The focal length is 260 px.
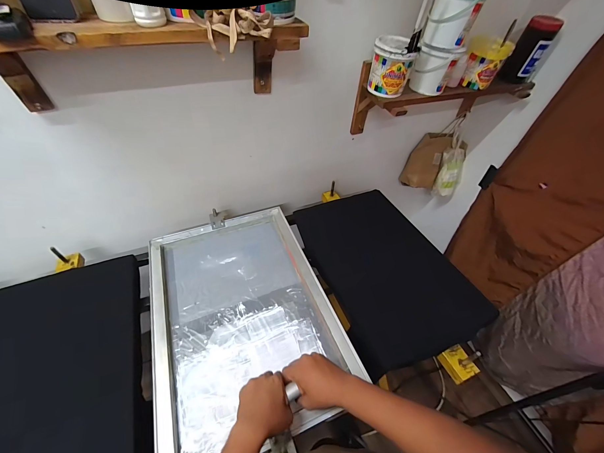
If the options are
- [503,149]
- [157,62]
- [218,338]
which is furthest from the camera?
[503,149]

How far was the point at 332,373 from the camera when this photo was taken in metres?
0.500

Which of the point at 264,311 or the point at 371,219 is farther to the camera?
the point at 371,219

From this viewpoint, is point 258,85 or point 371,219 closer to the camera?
point 258,85

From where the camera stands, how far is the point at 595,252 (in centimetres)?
82.6

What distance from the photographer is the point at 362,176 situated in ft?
3.859

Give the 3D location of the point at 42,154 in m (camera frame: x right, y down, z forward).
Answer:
(-0.789, -0.218, 0.788)

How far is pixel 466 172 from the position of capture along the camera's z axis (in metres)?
1.259

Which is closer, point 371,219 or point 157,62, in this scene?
point 157,62

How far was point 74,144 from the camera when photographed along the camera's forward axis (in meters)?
0.800

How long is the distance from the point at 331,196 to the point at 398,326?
0.575m

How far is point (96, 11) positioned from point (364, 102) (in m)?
0.741

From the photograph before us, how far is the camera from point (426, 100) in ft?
2.674

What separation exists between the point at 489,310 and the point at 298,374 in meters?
0.651

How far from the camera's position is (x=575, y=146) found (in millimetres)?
852

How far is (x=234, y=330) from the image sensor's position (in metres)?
0.711

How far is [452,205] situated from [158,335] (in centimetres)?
139.3

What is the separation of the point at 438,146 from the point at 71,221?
152.9 centimetres

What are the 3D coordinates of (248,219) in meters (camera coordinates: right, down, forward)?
(-0.196, -0.025, 0.957)

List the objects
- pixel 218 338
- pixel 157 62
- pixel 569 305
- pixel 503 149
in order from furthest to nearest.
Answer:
1. pixel 503 149
2. pixel 569 305
3. pixel 157 62
4. pixel 218 338

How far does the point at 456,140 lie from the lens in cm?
120.7

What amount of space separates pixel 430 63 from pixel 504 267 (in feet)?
3.039

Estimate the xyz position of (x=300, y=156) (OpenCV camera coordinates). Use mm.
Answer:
(-7, -300, 1124)
